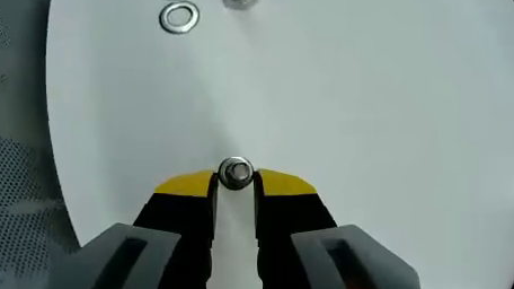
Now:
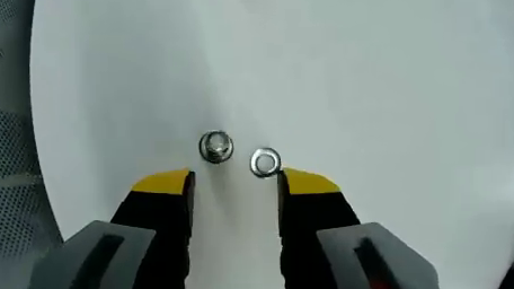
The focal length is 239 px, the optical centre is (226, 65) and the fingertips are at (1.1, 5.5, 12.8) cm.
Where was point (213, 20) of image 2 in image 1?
[220, 57]
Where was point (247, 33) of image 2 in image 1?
[252, 67]
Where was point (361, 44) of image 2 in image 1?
[359, 67]
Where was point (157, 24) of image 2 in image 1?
[167, 63]
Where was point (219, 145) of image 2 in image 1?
[242, 174]
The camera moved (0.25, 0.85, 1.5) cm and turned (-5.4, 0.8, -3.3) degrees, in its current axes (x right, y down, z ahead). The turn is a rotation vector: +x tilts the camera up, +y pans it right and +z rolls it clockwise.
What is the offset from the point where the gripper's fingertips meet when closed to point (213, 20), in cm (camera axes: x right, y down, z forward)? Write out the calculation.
In image 1: (220, 57)
Lens distortion: small
Without the rotation = (220, 57) rotated by (5.4, -0.8, 3.3) degrees = (218, 34)
Shift in y = 34 - 20 = 14 px
Pixels from centre = 34 - 65 = -31 px
Depth = (focal length * move down - pixels from centre * move ahead) / shift = (239 * 0.85 - (-31) * 1.5) / 14 = (203.15 - (-46.5)) / 14 = 249.65 / 14 = 17.8 cm
Right of the camera = (x - centre x) * depth / focal length = (213 - 226) * 17.8 / 239 = -1.0 cm
Down from the camera = (y - centre y) * depth / focal length = (20 - 65) * 17.8 / 239 = -3.4 cm
Offset = (right, down, depth) - fingertips = (-1.0, -3.4, 17.8) - (1.1, 5.5, 12.8) = (-2.1, -8.9, 5.0) cm
Would the fingertips close on that exact spot? no
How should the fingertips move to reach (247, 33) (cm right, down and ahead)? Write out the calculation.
In image 1: (252, 67)
Lens distortion: small
Without the rotation = (252, 67) rotated by (5.4, -0.8, 3.3) degrees = (249, 46)
Shift in y = 46 - 33 = 13 px
Pixels from centre = 46 - 65 = -19 px
Depth = (focal length * move down - pixels from centre * move ahead) / shift = (239 * 0.85 - (-19) * 1.5) / 13 = (203.15 - (-28.5)) / 13 = 231.65 / 13 = 17.8 cm
Right of the camera = (x - centre x) * depth / focal length = (247 - 226) * 17.8 / 239 = 1.6 cm
Down from the camera = (y - centre y) * depth / focal length = (33 - 65) * 17.8 / 239 = -2.4 cm
Offset = (right, down, depth) - fingertips = (1.6, -2.4, 17.8) - (1.1, 5.5, 12.8) = (0.5, -7.9, 5.0) cm
Would the fingertips close on that exact spot? no
